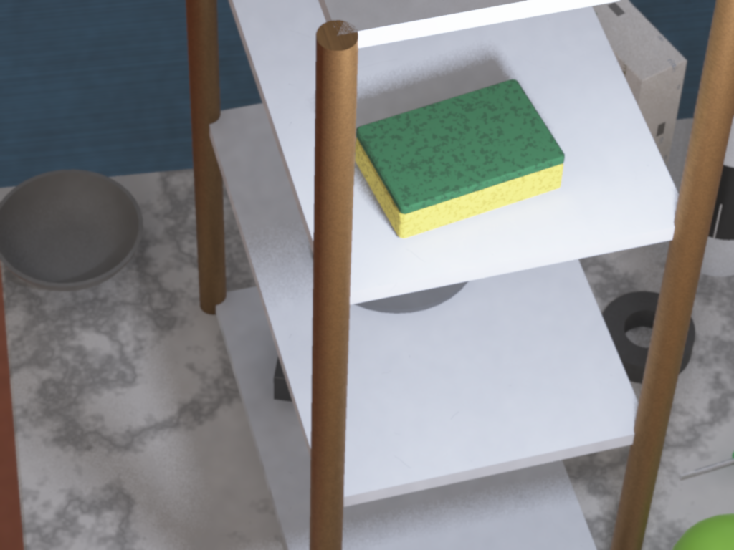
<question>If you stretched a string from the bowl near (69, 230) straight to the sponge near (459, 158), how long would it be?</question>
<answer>1.8 ft</answer>
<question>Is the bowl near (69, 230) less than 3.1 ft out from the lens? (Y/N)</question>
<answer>N</answer>
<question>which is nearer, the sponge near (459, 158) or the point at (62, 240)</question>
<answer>the sponge near (459, 158)</answer>
